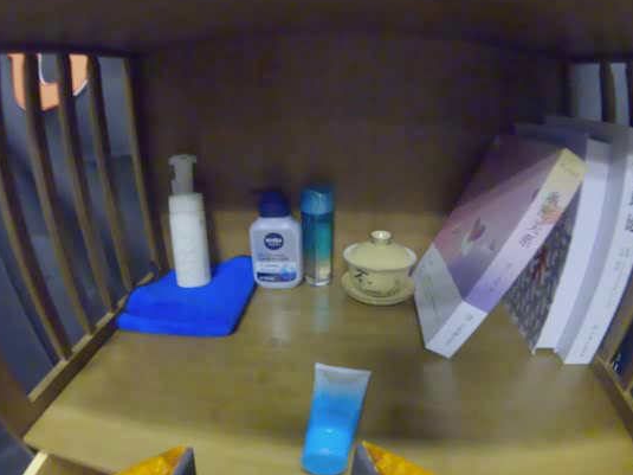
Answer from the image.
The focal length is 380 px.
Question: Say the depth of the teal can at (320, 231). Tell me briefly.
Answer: Roughly 44.3 cm from the viewpoint.

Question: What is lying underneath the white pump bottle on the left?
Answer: A folded blue cloth

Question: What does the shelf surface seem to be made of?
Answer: Wood

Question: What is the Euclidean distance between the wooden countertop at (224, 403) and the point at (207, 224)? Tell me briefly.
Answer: I'd say 29.1 cm.

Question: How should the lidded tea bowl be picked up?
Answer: Gently, keeping it upright and the lid on

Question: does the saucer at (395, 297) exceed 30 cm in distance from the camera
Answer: Yep

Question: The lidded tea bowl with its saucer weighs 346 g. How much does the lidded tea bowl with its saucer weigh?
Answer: The lidded tea bowl with its saucer weighs 346 g.

